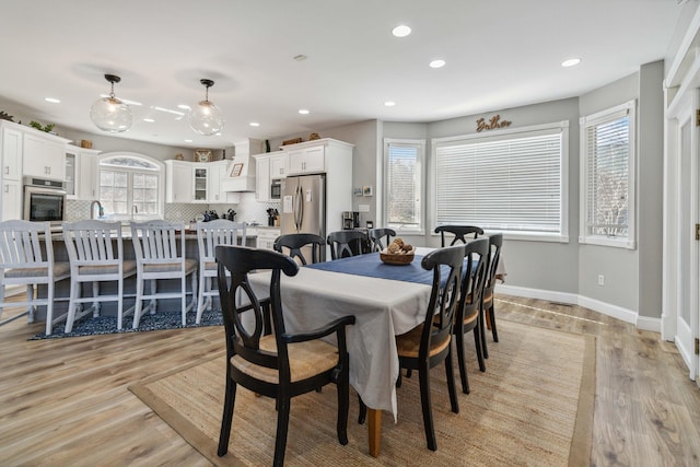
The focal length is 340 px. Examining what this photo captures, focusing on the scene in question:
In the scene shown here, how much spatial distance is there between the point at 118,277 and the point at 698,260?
4.86m

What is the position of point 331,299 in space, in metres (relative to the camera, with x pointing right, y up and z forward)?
(-0.09, -0.31, 1.61)

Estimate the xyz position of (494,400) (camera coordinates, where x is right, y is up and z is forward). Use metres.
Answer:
(0.90, -1.04, 2.10)

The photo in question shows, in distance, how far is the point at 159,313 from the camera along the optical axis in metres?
3.89

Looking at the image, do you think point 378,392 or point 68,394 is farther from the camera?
point 68,394

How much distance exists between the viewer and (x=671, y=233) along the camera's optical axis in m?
3.09

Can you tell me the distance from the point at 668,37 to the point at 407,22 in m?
2.30

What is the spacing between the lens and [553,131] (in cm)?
449

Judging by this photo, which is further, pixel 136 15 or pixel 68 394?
pixel 136 15

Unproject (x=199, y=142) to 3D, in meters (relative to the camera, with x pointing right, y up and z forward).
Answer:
(-3.28, 1.98, 7.40)

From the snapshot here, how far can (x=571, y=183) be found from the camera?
14.4ft

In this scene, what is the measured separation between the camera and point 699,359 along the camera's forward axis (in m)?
2.35

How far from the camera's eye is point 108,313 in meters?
3.84

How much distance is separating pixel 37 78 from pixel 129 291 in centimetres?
267

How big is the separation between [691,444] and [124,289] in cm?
484

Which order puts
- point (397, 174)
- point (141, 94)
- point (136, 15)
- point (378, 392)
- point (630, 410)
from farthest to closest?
point (397, 174) → point (141, 94) → point (136, 15) → point (630, 410) → point (378, 392)

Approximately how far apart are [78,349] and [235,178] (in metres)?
4.68

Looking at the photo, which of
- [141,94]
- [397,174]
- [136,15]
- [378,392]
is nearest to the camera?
[378,392]

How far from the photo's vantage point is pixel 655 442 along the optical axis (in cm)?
173

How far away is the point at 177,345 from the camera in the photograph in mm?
2982

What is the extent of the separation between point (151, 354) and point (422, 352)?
7.57ft

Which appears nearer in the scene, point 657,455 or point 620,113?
point 657,455

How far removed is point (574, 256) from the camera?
4402 millimetres
